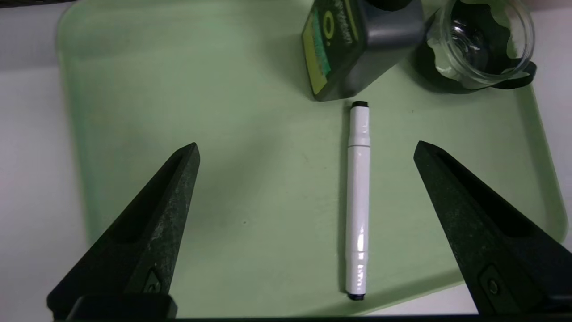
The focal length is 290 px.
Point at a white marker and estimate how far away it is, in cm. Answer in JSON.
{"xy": [358, 201], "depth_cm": 21.8}
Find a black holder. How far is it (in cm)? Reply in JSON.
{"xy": [485, 42], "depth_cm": 24.3}
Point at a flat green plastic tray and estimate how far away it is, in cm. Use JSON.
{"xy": [178, 112], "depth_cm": 21.8}
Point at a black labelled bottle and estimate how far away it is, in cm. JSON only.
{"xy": [353, 45], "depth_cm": 15.3}
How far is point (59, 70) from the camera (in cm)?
21.0
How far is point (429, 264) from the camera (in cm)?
23.4
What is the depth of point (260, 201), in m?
0.220
